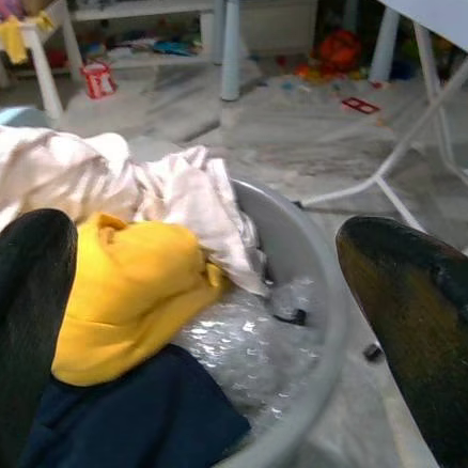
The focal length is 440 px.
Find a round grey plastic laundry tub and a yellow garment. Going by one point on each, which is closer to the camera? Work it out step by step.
Round grey plastic laundry tub: pixel (298, 251), depth ≈ 40.7 cm
Yellow garment: pixel (143, 280), depth ≈ 27.9 cm
Depths: 27.9 < 40.7
Closer to the camera: yellow garment
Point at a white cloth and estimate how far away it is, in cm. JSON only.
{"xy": [1, 173], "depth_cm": 35.7}
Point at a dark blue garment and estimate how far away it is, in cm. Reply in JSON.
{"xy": [165, 415], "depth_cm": 24.8}
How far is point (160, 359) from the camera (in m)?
0.277
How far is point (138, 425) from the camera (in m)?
0.242
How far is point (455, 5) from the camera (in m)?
0.412
